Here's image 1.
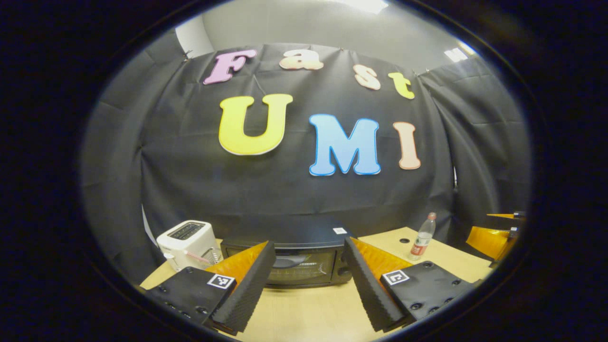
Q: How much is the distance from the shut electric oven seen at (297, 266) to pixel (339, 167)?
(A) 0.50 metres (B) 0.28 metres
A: (A) 0.50 metres
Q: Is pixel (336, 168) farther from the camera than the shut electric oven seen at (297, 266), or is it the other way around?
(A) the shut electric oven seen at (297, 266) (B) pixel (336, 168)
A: (B) pixel (336, 168)
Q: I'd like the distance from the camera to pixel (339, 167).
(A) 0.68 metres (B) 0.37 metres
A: (A) 0.68 metres
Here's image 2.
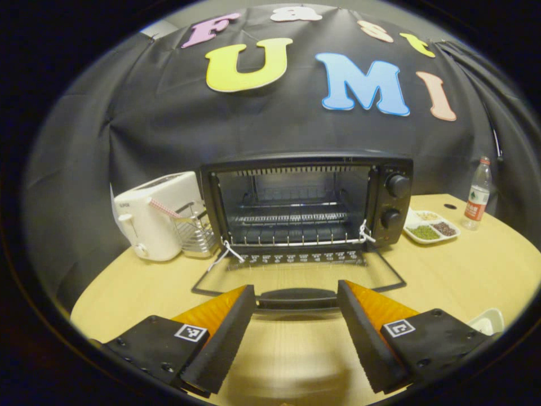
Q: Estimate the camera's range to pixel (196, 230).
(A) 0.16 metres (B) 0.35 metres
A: (B) 0.35 metres
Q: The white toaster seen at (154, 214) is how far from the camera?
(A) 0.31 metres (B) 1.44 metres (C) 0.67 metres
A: (A) 0.31 metres
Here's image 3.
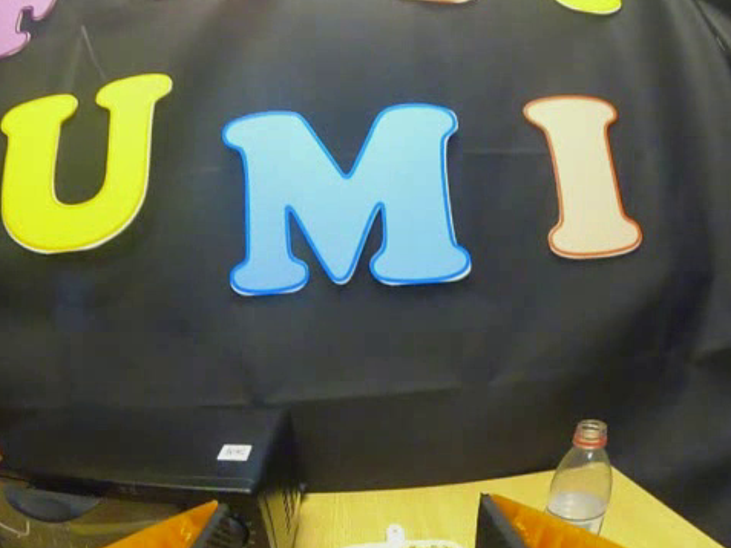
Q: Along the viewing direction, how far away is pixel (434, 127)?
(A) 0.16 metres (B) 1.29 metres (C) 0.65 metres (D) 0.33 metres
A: (C) 0.65 metres
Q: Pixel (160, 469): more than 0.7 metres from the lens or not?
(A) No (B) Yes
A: (A) No
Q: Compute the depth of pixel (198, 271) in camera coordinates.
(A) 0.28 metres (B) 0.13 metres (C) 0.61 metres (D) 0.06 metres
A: (C) 0.61 metres
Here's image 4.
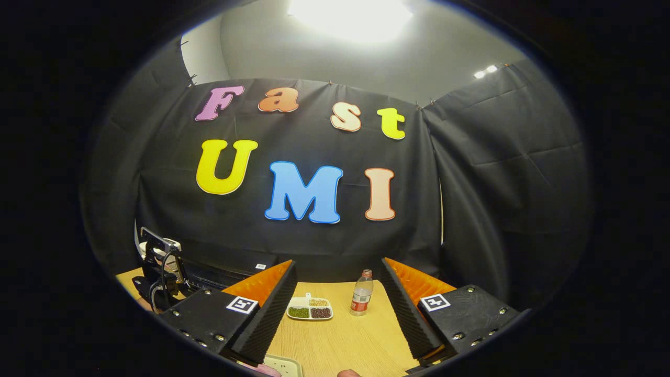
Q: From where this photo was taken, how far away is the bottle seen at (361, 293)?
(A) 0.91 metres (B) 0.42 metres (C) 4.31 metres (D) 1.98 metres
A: (B) 0.42 metres
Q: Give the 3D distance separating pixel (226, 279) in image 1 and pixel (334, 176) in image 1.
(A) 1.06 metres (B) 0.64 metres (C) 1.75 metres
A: (B) 0.64 metres
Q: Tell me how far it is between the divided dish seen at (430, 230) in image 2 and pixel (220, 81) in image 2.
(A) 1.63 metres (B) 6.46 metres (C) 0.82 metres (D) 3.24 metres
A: (C) 0.82 metres
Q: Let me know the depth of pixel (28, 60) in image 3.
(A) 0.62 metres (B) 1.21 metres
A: (A) 0.62 metres
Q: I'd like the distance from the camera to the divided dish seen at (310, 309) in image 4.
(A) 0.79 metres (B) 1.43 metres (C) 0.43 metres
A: (C) 0.43 metres
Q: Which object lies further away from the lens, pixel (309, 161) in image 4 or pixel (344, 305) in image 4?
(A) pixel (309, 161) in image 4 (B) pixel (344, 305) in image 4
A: (A) pixel (309, 161) in image 4
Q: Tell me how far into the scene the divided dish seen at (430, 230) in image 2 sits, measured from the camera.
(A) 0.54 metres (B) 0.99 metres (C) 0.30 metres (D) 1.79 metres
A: (C) 0.30 metres
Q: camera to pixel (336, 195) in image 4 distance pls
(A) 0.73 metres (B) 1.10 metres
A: (A) 0.73 metres
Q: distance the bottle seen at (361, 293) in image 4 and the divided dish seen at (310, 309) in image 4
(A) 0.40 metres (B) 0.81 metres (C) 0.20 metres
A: (C) 0.20 metres
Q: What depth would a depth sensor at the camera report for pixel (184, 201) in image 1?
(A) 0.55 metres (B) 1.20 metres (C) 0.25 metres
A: (A) 0.55 metres
